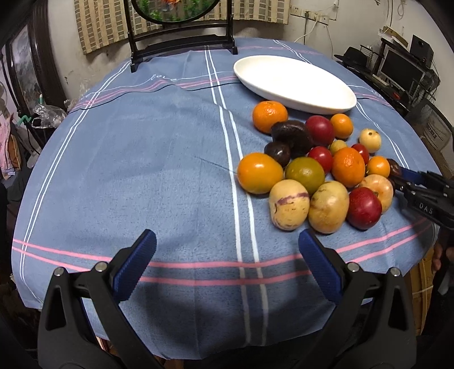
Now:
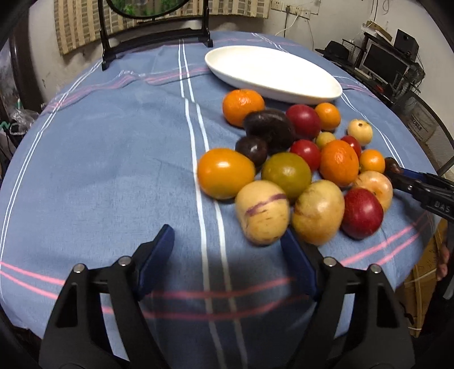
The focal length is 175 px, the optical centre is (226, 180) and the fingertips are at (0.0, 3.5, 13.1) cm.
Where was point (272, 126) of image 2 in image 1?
[294, 135]
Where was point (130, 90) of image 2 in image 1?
[165, 94]
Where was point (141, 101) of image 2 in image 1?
[178, 106]
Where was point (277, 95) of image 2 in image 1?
[298, 106]
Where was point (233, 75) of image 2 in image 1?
[260, 87]
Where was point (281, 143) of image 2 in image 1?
[301, 148]
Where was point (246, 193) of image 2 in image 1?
[279, 189]
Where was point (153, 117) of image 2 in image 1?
[190, 121]
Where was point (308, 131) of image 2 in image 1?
[323, 139]
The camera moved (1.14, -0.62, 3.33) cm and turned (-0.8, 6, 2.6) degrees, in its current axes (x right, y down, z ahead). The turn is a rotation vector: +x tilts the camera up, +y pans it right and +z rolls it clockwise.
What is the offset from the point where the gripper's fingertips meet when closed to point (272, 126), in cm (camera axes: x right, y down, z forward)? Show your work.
Same point in image 1: (294, 135)
Lens distortion: small
Corrected for the turn = (294, 135) rotated by (0.8, -6, -2.6) degrees = (272, 131)
Disparity in y = 131 - 126 = 5 px, too small to triangulate
Depth ≈ 14.0 cm
Right of the camera ≈ 3.9 cm
Down from the camera ≈ -4.6 cm
Offset = (right, down, depth) - fingertips = (3.9, -4.6, 14.0) - (0.0, 3.5, 13.1) = (3.9, -8.1, 0.9) cm
If I closed now, would that point be between the fingertips? no
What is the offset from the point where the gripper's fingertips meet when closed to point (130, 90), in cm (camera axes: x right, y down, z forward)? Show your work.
Same point in image 1: (165, 94)
Lens distortion: too large to triangulate
Depth ≈ 21.5 cm
Right of the camera ≈ -15.0 cm
Down from the camera ≈ -13.9 cm
Offset = (right, down, depth) - fingertips = (-15.0, -13.9, 21.5) - (0.0, 3.5, 13.1) = (-15.0, -17.4, 8.4) cm
If I closed now, would that point be between the fingertips? no
